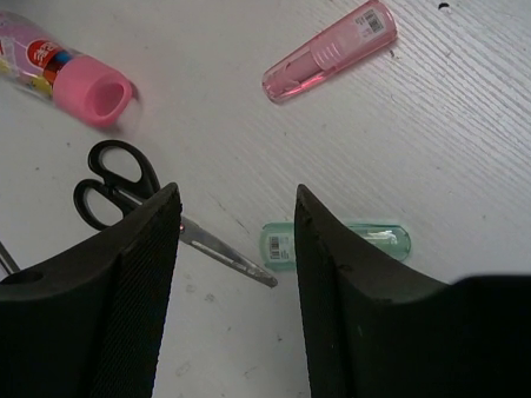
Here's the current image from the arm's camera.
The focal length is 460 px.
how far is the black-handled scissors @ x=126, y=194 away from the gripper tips About 192 millimeters.
